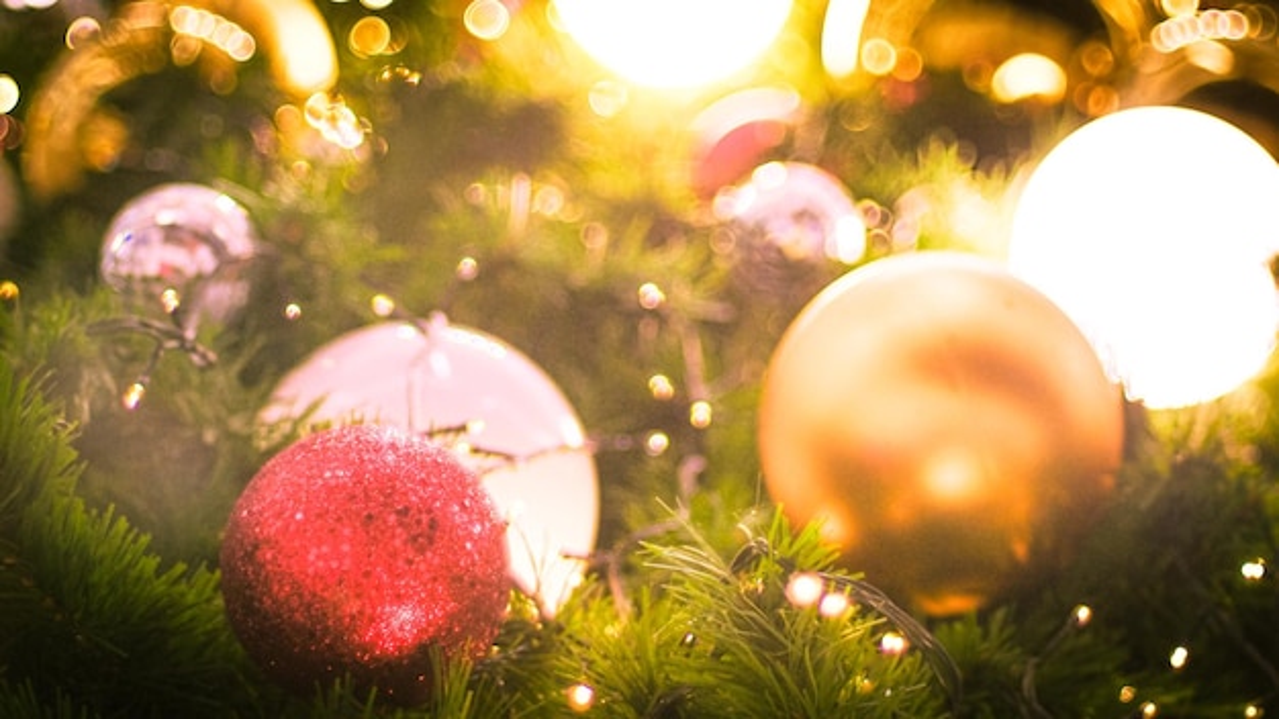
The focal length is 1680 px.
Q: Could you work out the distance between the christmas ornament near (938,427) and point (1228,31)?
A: 0.26 metres
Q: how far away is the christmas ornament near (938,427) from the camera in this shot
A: 0.40 metres
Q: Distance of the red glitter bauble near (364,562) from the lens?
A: 0.34 metres
